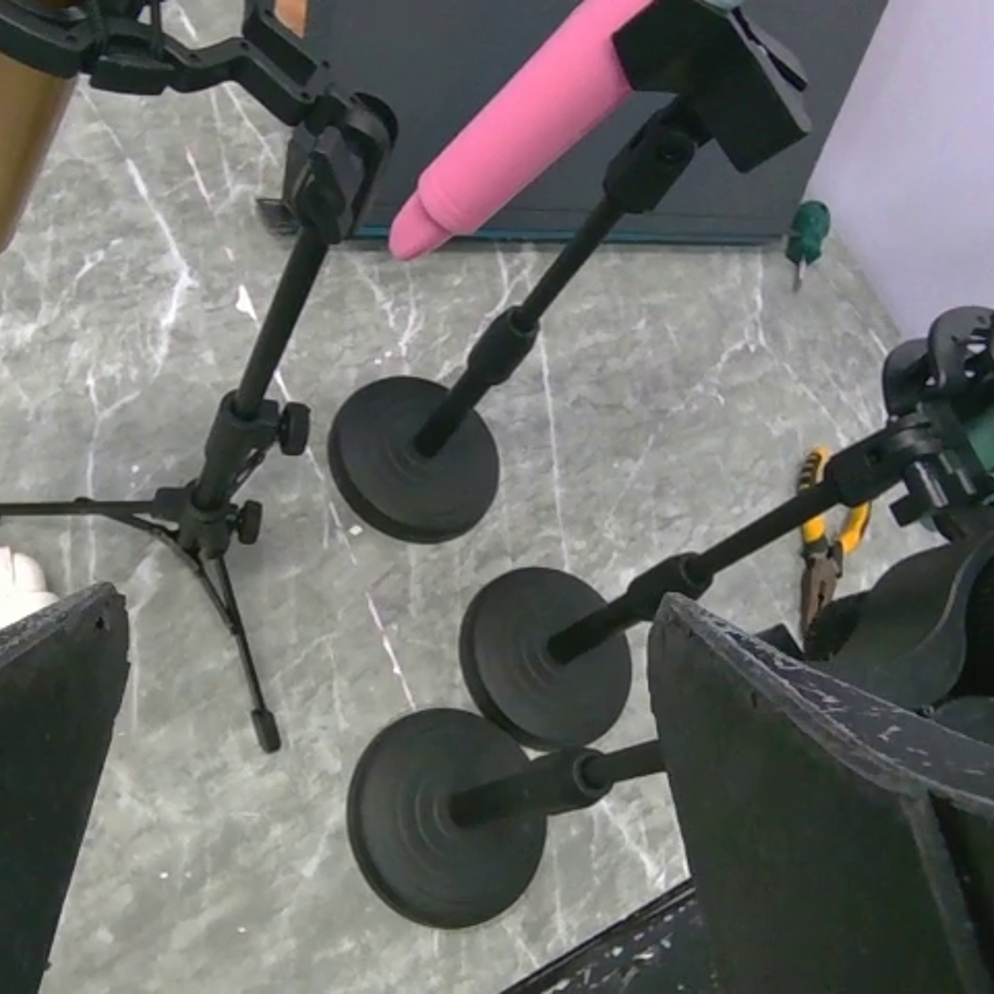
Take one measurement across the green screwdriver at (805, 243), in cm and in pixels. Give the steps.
Physical size ≈ 8.3 cm
Edge pixels: (793, 289), (817, 201)
Size in the image = √((817 - 793)² + (289 - 201)²) = 91 px
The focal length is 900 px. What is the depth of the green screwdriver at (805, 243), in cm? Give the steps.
Depth = focal length · physical size / size in the image = 900 · 8.3 / 91 = 82.1 cm
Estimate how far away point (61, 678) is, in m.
0.120
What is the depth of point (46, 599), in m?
0.418
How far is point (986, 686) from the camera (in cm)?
20.1
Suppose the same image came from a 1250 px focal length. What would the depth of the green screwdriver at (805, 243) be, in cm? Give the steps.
Depth = focal length · physical size / size in the image = 1250 · 8.3 / 91 = 114.0 cm
